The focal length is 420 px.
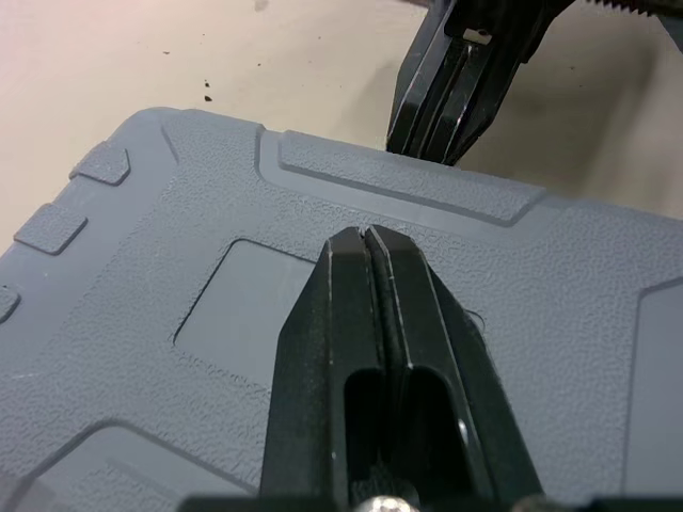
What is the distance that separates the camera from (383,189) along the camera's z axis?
11.6 centimetres

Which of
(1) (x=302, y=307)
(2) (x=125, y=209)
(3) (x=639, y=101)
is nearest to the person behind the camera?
(1) (x=302, y=307)

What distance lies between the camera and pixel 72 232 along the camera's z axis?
0.384 ft

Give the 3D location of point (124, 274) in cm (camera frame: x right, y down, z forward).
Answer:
(-5.6, 0.5, 10.7)

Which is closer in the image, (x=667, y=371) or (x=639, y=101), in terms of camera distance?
(x=667, y=371)

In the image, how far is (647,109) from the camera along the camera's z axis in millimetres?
181

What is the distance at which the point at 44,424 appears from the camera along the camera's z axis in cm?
8.5

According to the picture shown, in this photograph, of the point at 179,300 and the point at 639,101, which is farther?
the point at 639,101

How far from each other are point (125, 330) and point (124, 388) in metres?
0.015

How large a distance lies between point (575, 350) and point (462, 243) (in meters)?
0.034

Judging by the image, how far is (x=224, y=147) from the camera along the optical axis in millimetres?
129

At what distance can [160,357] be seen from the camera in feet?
0.301

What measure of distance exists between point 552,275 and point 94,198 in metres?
0.128

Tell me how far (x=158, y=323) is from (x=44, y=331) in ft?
0.094

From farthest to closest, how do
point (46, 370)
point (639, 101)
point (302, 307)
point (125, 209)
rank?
1. point (639, 101)
2. point (125, 209)
3. point (46, 370)
4. point (302, 307)

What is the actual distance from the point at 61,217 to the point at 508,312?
0.412ft

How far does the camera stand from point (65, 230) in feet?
0.387

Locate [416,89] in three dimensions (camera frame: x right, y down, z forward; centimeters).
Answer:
(2.4, -5.4, 13.4)

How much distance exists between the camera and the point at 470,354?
0.061 m

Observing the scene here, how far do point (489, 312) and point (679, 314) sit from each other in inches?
1.49

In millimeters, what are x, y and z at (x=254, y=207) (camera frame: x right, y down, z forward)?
(-24, -13, 116)

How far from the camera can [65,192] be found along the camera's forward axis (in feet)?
0.424

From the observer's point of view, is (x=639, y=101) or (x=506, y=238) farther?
(x=639, y=101)
